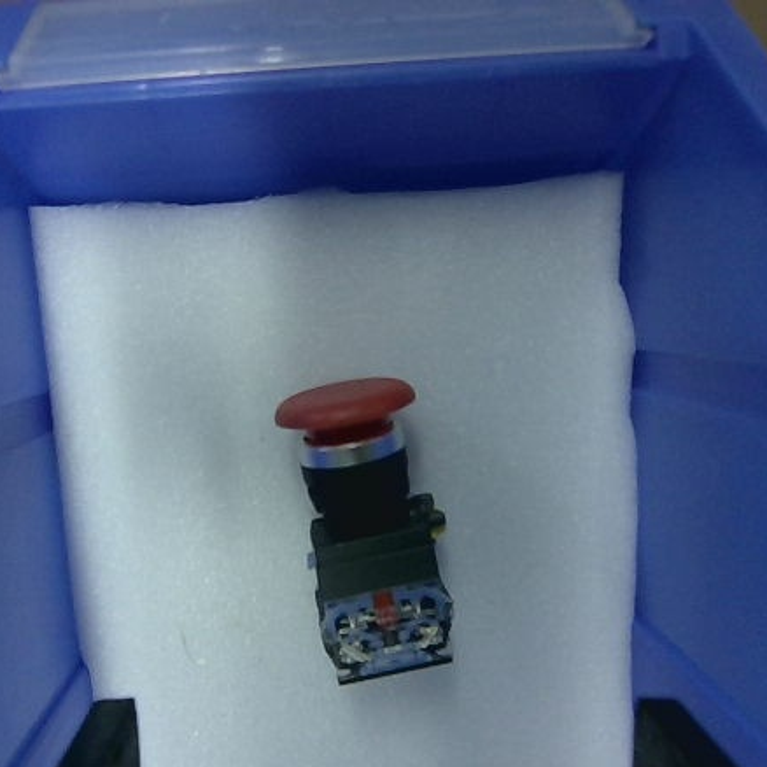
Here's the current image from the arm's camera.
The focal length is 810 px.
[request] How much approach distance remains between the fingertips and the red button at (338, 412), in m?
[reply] 0.06
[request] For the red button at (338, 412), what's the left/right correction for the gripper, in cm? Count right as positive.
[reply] -1
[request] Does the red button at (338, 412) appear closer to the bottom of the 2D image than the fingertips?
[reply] no
